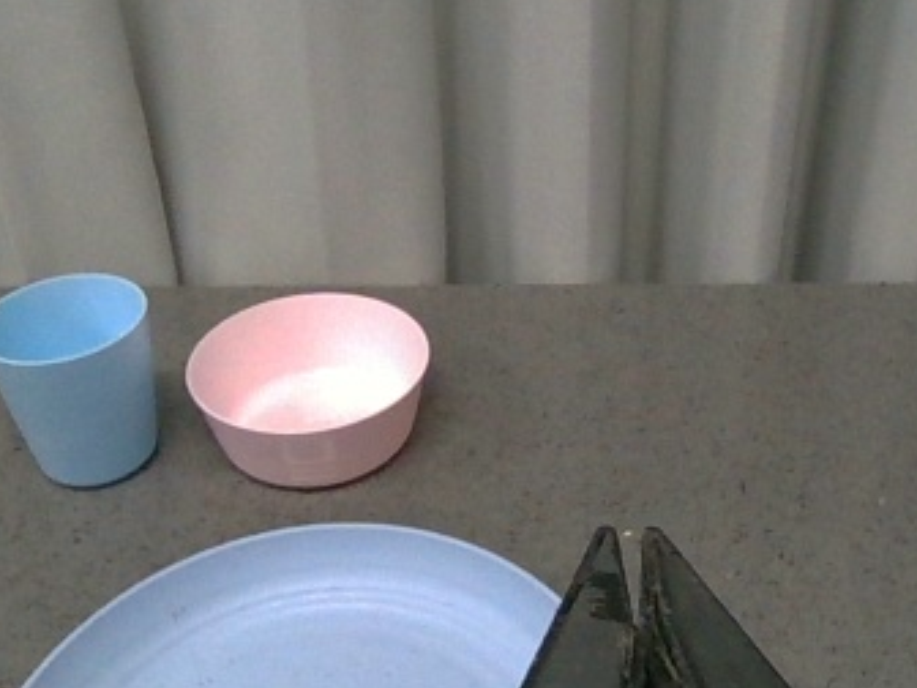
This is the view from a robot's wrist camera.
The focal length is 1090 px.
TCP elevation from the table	27 centimeters.
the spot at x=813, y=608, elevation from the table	0 centimeters.
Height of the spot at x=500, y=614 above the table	2 centimeters.
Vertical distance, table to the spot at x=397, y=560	2 centimeters.
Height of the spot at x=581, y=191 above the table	6 centimeters.
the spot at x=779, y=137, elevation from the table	9 centimeters.
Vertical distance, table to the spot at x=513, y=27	16 centimeters.
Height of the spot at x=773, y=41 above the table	15 centimeters.
